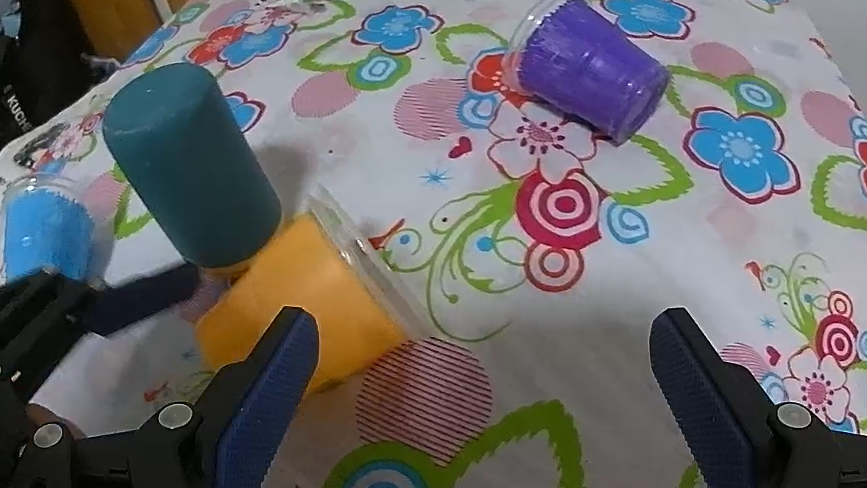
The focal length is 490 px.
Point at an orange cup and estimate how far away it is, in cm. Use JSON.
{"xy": [320, 265], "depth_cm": 16.6}
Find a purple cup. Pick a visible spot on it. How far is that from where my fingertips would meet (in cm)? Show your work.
Where the fingertips would meet: pixel (487, 318), depth ≈ 12.9 cm
Purple cup: pixel (568, 56), depth ≈ 26.4 cm
Forward = object depth − fingertip depth = 26.4 − 12.9 = 13.5 cm
Right of the fingertips ≈ 4.6 cm
Down from the fingertips ≈ -10.7 cm
Distance = √(forward² + right² + down²) = √(13.5² + 4.6² + (-10.7)²) = 17.8 cm
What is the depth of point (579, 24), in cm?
26.6
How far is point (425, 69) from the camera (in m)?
0.35
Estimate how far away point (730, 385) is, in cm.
8.0
